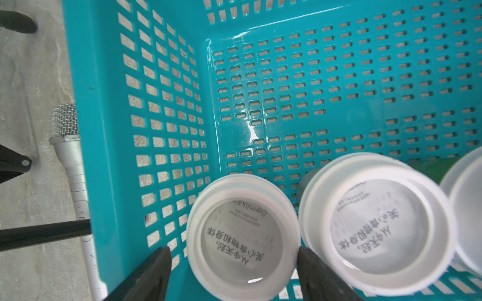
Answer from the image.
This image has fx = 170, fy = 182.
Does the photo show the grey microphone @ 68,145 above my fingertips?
yes
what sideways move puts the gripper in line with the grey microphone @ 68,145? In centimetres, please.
left by 14.6
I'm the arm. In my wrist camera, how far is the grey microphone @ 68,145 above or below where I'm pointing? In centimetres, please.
up by 2.9
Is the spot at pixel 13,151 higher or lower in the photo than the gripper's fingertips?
higher
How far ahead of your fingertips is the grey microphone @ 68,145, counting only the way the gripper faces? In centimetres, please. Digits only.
7.5
